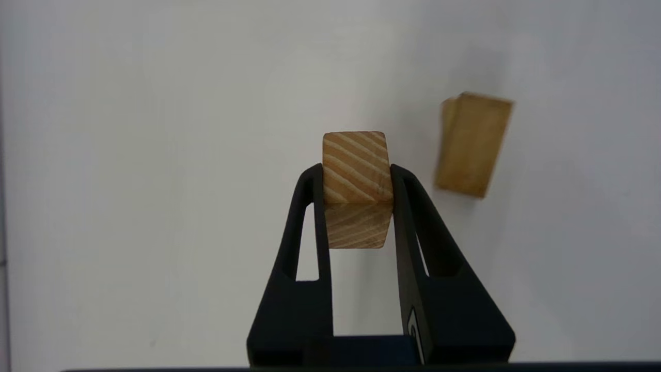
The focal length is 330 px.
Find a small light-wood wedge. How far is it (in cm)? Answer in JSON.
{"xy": [355, 186], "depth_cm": 11.7}
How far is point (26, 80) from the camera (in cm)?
27.8
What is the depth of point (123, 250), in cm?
29.0
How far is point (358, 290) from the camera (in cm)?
26.6
